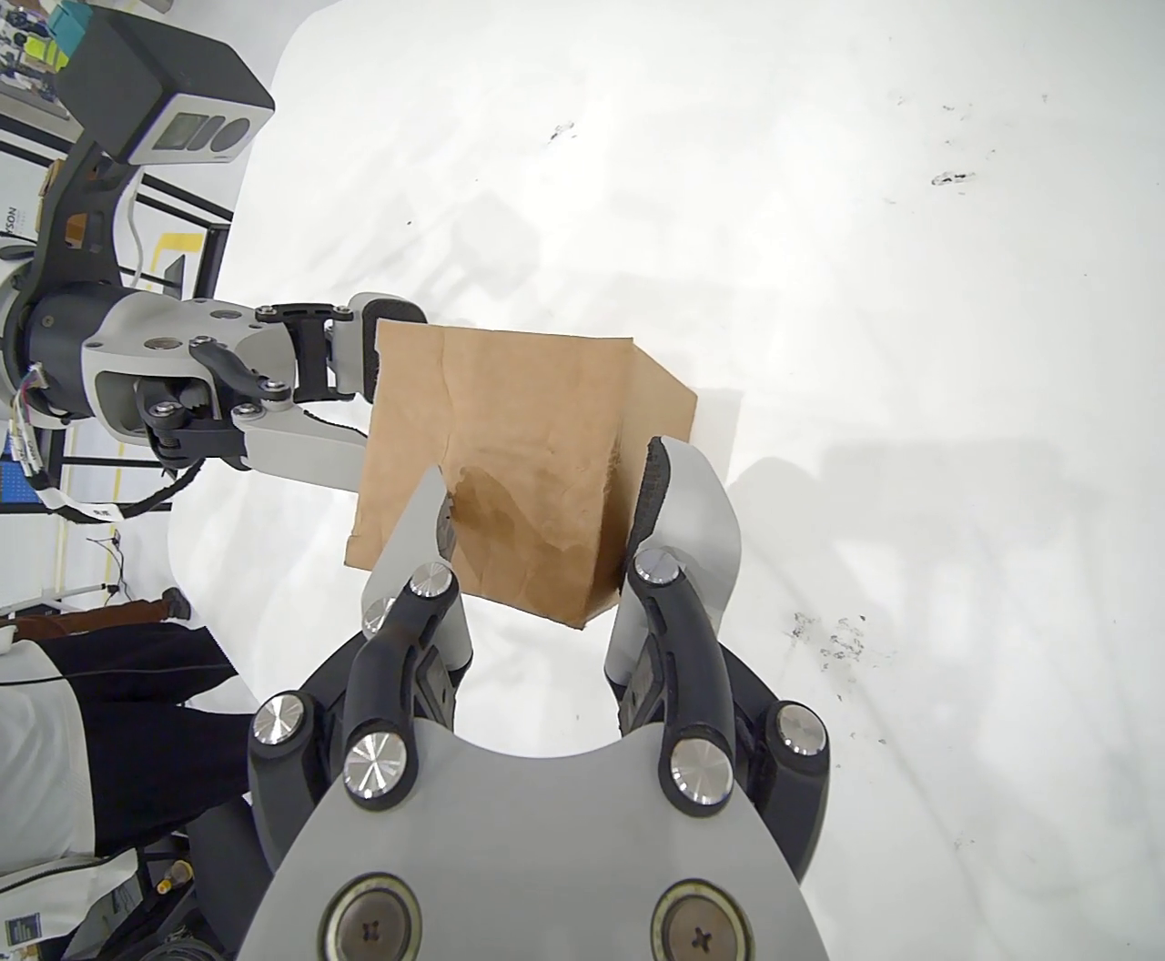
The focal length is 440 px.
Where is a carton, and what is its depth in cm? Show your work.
Pixel: (530, 427)
Endpoints: (502, 603), (543, 334)
Apparent size = √((543 - 502)² + (603 - 334)²) = 272 px
Real size ≈ 6.7 cm
Depth = focal length · real size / apparent size = 440 · 6.7 / 272 = 10.8 cm
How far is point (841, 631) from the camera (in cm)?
15.2
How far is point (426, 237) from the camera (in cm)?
27.4
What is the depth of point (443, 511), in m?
0.10
